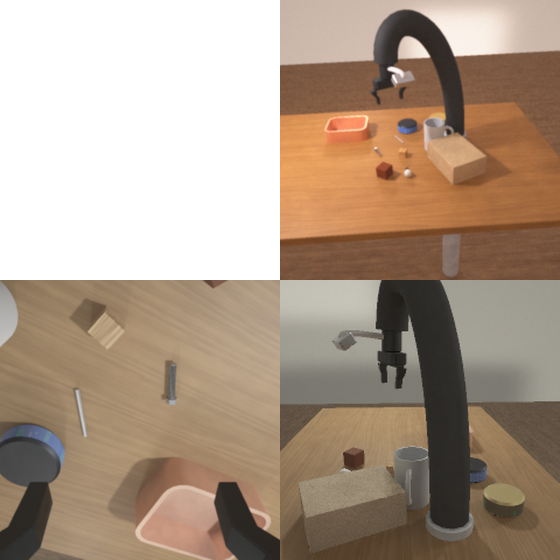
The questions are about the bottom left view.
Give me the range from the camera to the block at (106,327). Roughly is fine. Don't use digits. thirty centimetres
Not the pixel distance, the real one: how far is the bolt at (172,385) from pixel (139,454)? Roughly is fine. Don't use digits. twelve centimetres
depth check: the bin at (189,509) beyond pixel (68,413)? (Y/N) Y
